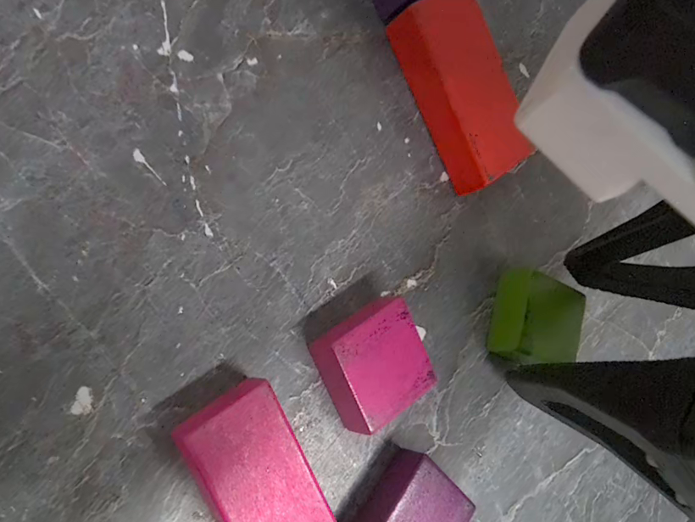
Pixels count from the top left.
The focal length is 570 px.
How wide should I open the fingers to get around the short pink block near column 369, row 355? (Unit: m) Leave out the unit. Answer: 0.033
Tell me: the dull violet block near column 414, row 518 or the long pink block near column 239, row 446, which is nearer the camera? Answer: long pink block
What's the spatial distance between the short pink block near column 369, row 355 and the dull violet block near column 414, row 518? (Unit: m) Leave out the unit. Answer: 0.052
